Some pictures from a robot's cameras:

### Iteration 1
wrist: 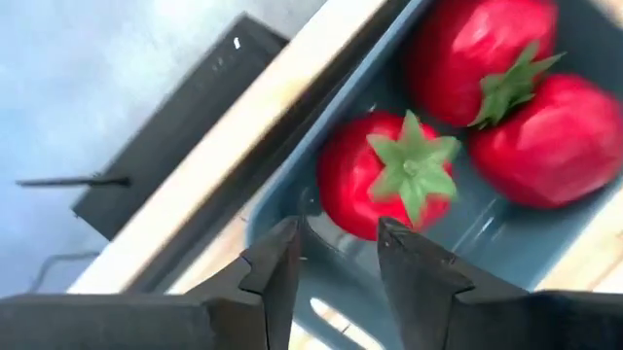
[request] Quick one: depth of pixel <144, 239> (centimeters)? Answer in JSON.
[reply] {"value_cm": 19.5}
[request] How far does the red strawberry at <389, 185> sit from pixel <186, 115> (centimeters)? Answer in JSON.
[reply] {"value_cm": 84.4}

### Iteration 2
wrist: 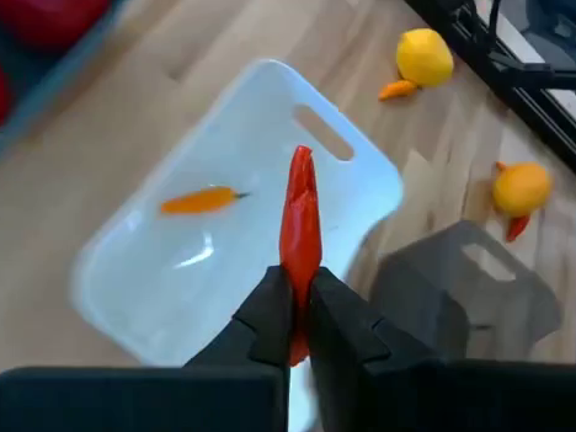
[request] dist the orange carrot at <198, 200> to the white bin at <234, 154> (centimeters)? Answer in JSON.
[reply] {"value_cm": 5.1}

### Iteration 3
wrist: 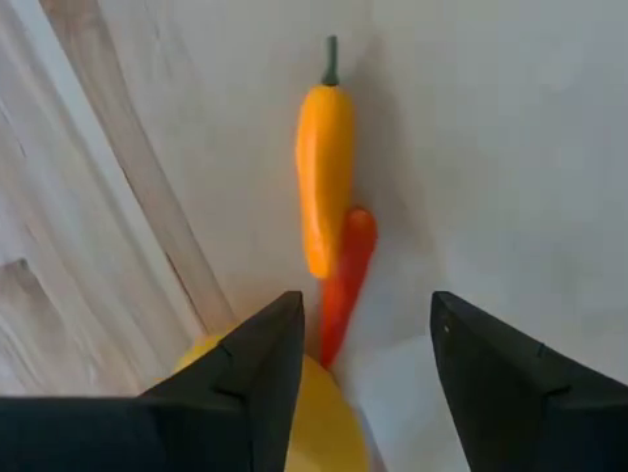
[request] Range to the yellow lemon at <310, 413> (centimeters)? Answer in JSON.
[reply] {"value_cm": 12.7}
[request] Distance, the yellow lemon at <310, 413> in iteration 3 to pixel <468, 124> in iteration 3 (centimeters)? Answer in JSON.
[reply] {"value_cm": 10.4}

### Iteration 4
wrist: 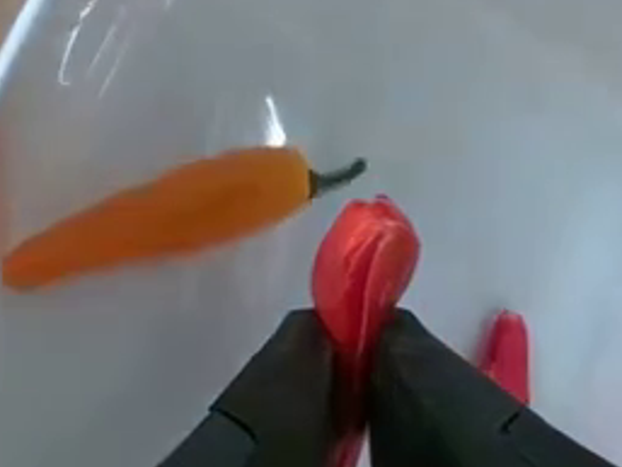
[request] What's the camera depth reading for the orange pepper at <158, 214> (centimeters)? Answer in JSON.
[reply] {"value_cm": 14.2}
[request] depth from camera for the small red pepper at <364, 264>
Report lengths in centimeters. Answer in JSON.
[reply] {"value_cm": 9.8}
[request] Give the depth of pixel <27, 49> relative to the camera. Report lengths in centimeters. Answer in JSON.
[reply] {"value_cm": 14.2}
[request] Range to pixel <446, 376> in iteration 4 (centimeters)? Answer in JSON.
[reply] {"value_cm": 8.3}
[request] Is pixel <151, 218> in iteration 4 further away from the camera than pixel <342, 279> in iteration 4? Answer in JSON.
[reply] {"value": true}
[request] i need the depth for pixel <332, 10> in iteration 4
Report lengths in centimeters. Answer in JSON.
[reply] {"value_cm": 15.9}
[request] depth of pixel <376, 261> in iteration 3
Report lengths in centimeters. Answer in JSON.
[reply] {"value_cm": 15.0}
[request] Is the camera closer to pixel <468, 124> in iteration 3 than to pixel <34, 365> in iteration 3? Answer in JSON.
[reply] {"value": true}
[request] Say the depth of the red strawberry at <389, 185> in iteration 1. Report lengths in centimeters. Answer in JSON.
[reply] {"value_cm": 13.9}
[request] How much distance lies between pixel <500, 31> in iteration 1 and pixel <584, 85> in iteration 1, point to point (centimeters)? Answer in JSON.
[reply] {"value_cm": 5.7}
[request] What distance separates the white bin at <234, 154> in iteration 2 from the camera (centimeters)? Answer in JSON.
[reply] {"value_cm": 31.1}
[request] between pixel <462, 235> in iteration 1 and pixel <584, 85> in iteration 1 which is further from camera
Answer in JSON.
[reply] {"value": "pixel <462, 235> in iteration 1"}
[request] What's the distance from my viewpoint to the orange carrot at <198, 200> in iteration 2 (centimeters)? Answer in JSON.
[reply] {"value_cm": 28.3}
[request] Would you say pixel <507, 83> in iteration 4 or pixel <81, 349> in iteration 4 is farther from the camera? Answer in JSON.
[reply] {"value": "pixel <507, 83> in iteration 4"}
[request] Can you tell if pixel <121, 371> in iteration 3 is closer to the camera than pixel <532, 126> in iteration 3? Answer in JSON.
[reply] {"value": false}
